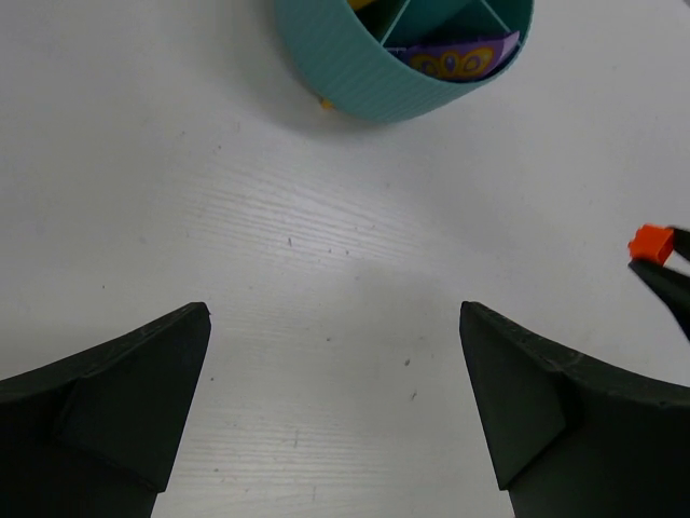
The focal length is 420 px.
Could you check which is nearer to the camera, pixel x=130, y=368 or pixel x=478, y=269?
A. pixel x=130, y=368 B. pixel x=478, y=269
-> A
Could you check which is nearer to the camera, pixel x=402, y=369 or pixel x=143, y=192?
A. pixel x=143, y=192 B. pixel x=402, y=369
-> A
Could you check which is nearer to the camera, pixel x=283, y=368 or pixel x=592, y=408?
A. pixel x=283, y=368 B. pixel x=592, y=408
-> B
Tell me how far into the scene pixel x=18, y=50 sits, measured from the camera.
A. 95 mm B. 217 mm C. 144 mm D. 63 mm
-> B
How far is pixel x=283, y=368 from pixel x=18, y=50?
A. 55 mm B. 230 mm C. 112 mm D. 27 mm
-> B
